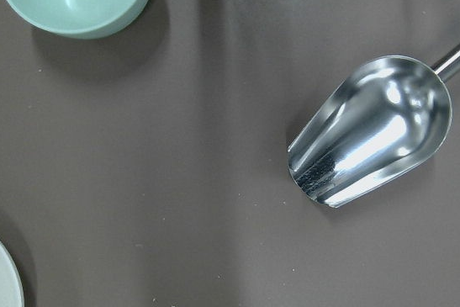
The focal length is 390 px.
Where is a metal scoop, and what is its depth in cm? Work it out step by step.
Position in the image: (375, 133)
Edges: (382, 57), (448, 130)
Apparent span = √((448 − 382)² + (130 − 57)²) = 98 px
Actual span ≈ 8.1 cm
Depth = focal length × actual span / apparent span = 390 × 8.1 / 98 = 32.2 cm
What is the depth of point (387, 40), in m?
0.367
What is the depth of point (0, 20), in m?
0.380
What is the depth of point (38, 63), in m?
0.377
